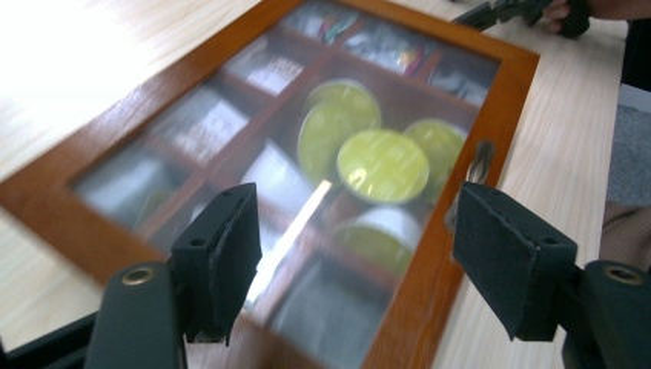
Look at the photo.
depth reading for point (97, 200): 16.0 cm.
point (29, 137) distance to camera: 23.4 cm.
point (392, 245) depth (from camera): 16.3 cm.
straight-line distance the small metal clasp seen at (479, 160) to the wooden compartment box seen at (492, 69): 9.8 cm.
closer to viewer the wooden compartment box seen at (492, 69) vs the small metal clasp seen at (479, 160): The small metal clasp.
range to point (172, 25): 32.4 cm.
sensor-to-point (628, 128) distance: 137.0 cm.
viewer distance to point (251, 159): 18.9 cm.
